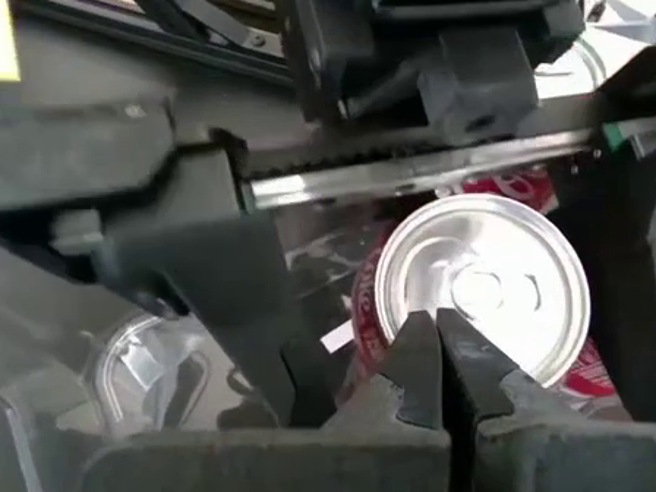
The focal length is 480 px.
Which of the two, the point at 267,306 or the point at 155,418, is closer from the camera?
the point at 267,306

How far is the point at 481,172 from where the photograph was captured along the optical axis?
0.12 metres

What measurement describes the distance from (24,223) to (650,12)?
2091mm

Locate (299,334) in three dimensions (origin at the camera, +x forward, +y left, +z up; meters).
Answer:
(0.097, 0.005, -0.018)

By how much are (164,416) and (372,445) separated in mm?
214

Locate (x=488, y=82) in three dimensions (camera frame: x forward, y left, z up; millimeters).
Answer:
(95, -33, 34)

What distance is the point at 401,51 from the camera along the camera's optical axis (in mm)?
98

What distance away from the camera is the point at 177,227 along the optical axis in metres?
0.09

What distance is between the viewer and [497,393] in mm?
65

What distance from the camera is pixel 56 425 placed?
22.2 centimetres

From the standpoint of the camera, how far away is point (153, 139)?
0.09 meters

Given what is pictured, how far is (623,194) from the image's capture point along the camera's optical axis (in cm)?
11.8

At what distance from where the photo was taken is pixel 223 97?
32.9 cm

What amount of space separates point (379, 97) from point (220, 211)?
4.5cm

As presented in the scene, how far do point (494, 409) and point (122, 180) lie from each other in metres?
0.07

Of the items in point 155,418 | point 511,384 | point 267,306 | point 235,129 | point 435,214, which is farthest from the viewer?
point 235,129

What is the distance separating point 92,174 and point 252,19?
11.99 inches

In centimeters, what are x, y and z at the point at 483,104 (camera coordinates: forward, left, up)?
(9.7, -3.3, 3.0)

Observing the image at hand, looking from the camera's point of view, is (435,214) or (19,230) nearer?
(19,230)

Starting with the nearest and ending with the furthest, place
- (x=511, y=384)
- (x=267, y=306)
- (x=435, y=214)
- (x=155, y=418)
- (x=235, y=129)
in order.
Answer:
(x=511, y=384) → (x=267, y=306) → (x=435, y=214) → (x=155, y=418) → (x=235, y=129)

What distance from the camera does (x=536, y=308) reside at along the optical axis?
111 mm

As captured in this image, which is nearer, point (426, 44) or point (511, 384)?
point (511, 384)

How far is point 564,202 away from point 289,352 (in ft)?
0.32
